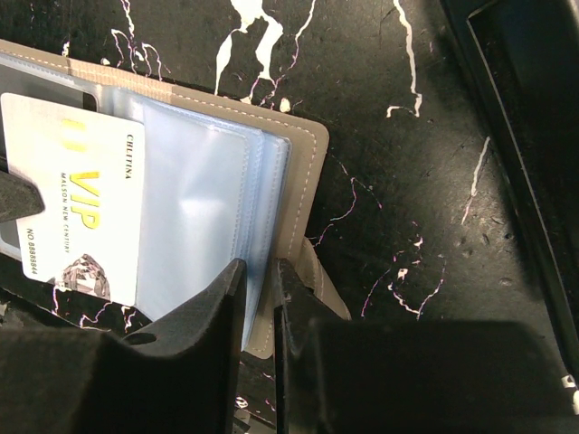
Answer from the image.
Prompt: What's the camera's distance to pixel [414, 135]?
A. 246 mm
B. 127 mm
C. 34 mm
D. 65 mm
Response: B

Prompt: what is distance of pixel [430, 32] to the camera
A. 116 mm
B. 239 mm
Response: A

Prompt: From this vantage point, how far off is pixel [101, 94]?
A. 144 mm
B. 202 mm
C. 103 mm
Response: A

